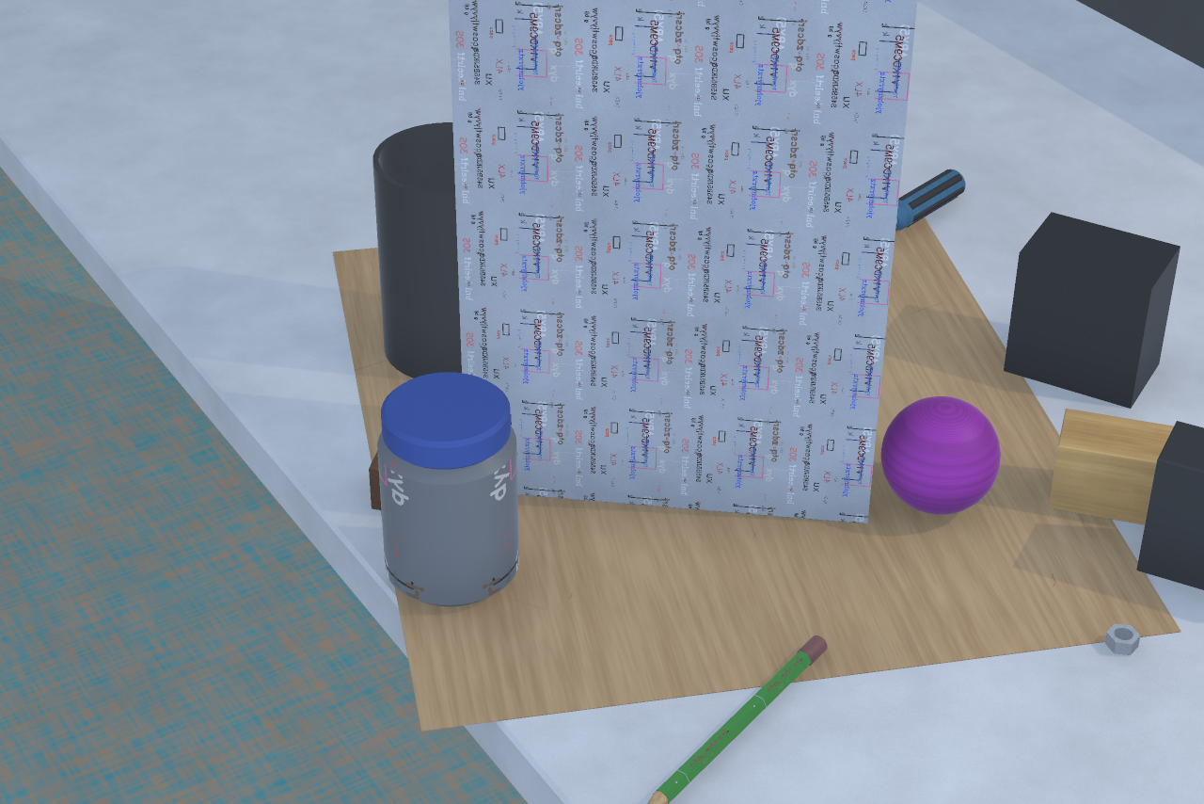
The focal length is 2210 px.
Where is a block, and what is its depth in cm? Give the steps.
Location: (1090, 309)
Edges: (1067, 389), (1110, 227)
Span in pixels = √((1110 − 1067)² + (389 − 227)²) = 168 px
Physical span ≈ 8.6 cm
Distance from the camera = focal length × physical span / span in pixels = 2210 × 8.6 / 168 = 113.1 cm
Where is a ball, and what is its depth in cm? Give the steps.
Location: (941, 455)
Edges: (898, 413), (982, 496)
Span in pixels = √((982 − 898)² + (496 − 413)²) = 118 px
Physical span ≈ 5.6 cm
Distance from the camera = focal length × physical span / span in pixels = 2210 × 5.6 / 118 = 104.9 cm
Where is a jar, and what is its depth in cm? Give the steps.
Location: (449, 489)
Edges: (442, 373), (455, 605)
Span in pixels = √((455 − 442)² + (605 − 373)²) = 232 px
Physical span ≈ 10.5 cm
Distance from the camera = focal length × physical span / span in pixels = 2210 × 10.5 / 232 = 100.0 cm
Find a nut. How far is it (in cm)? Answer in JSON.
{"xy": [1124, 635], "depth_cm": 99.5}
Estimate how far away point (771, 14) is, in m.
0.92
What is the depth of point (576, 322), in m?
1.02
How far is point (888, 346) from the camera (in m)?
1.19
